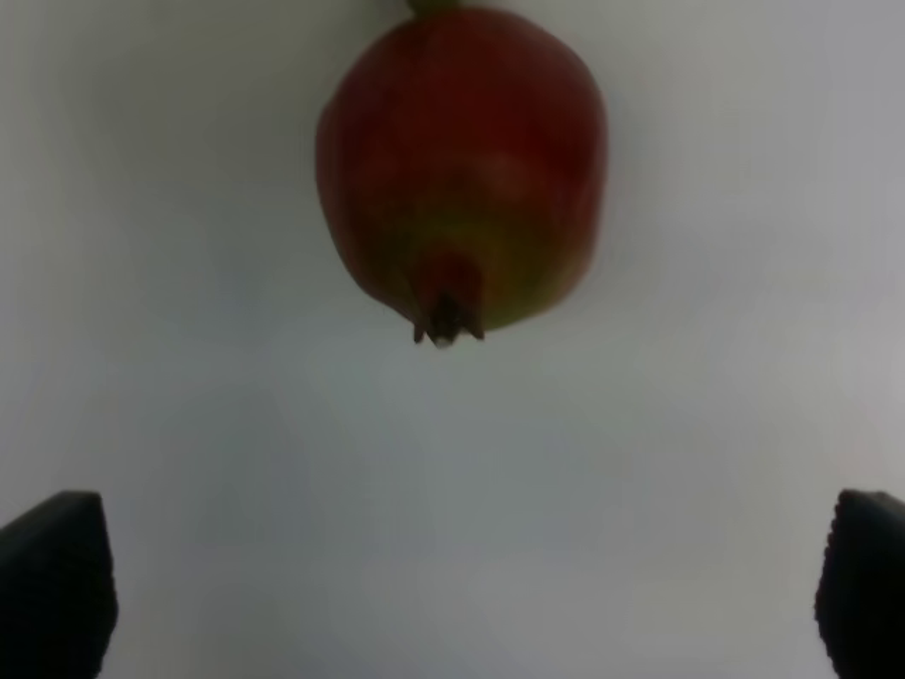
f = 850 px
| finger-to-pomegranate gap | 0.087 metres |
